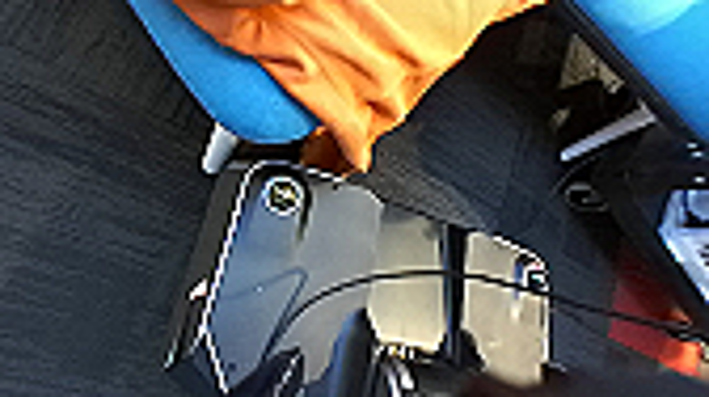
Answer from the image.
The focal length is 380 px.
1. From the viewpoint of this shot, is the surface at (373,272) under 1000 mm away? Answer yes or no.
Yes
2. Work out how far the surface at (213,171) is from the camera's viewpoint. I need it in mm.
706 mm
3. Tell me how far into the scene the surface at (377,285) sits, measured from the camera. I need it in mm.
619 mm
